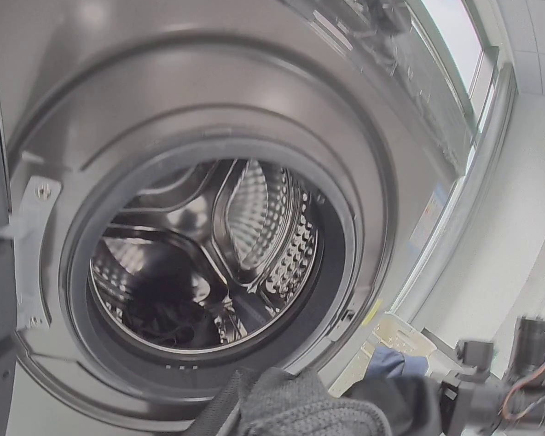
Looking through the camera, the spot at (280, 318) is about 36.7 cm away.
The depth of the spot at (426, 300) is 198.5 cm.
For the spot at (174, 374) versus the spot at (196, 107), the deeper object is the spot at (174, 374).
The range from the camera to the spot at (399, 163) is 26.2 cm.
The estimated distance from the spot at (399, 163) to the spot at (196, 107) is 22.5 cm.
